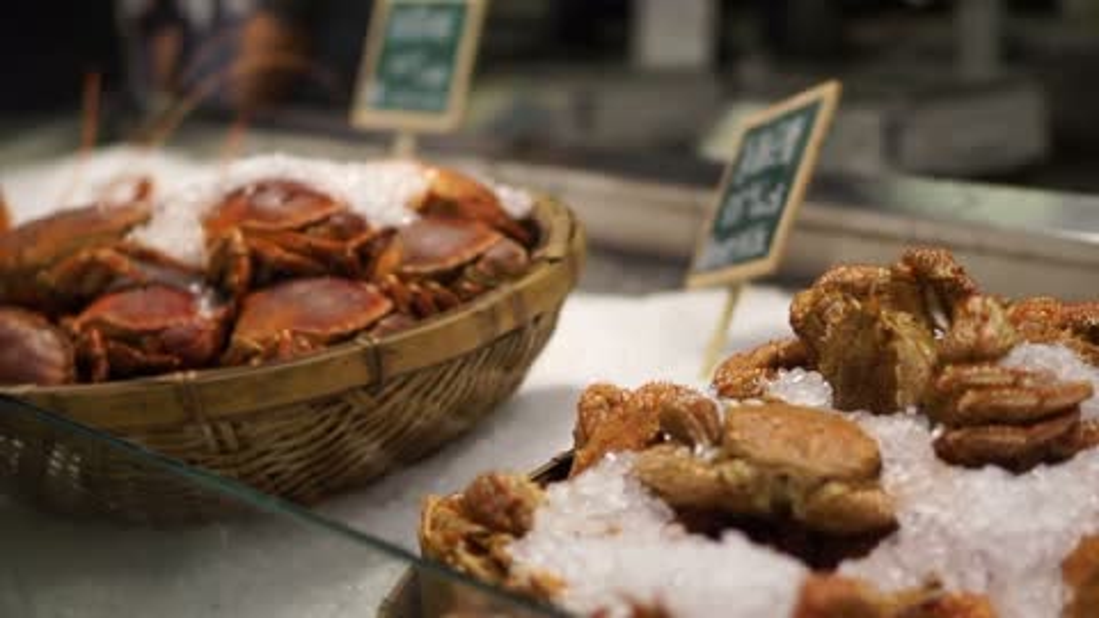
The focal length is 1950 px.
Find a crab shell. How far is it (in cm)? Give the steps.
Pixel: (777, 472)
Endpoints: (635, 463), (875, 479)
Size in pixels = sqrt((875 - 635)^2 + (479 - 463)^2) = 241 px
Physical size ≈ 13.7 cm
Distance from the camera = focal length * physical size / size in pixels = 1950 * 13.7 / 241 = 110.9 cm
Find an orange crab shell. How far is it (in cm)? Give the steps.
Pixel: (285, 236)
Endpoints: (207, 236), (378, 232)
Size in pixels = sqrt((378 - 207)^2 + (236 - 232)^2) = 171 px
Physical size ≈ 13.9 cm
Distance from the camera = focal length * physical size / size in pixels = 1950 * 13.9 / 171 = 158.5 cm
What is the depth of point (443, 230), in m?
1.581
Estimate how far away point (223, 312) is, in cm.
151.9
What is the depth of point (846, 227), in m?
1.792
